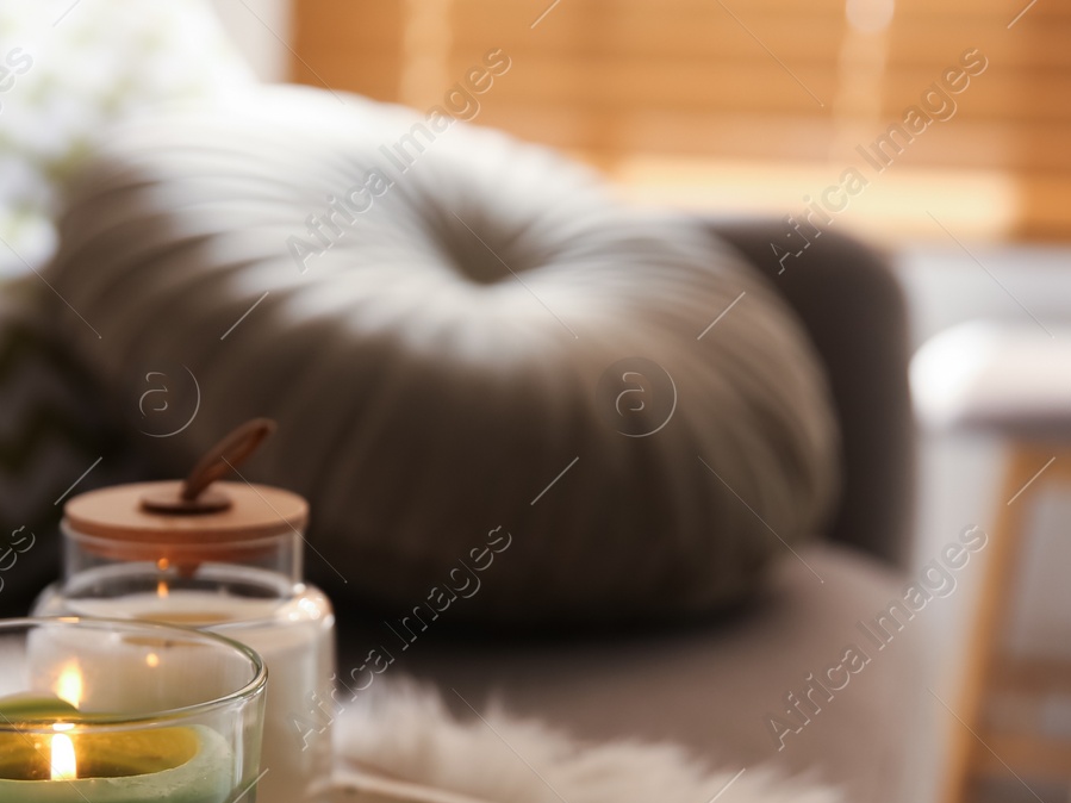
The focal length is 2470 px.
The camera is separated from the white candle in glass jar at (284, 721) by 0.636 m.
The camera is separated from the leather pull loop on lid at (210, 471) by 0.653 m.
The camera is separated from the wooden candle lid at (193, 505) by 0.668 m.
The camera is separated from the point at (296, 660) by 0.643 m.
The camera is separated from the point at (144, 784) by 0.535 m.
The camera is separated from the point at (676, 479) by 0.987 m.
